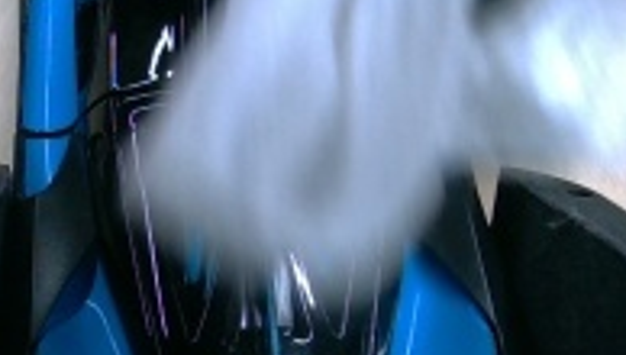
(1) Find the depth of point 521,295. Answer in a sentence.
Solution: The depth is 9.0 cm.
(2) Checking: how far is point 301,292 from my camera right now? Answer in a sentence.
Solution: That's 7.6 cm.
(3) Estimate depth: point 595,304. Tell me briefly.
Solution: 7.9 cm or so.
(4) How far is point 333,108 from where the picture was taken? Answer in a sentence.
Solution: It's 7.0 cm away.
(5) Distance of point 59,211 from the lens? Tell me briefly.
Solution: Approximately 7.8 cm.
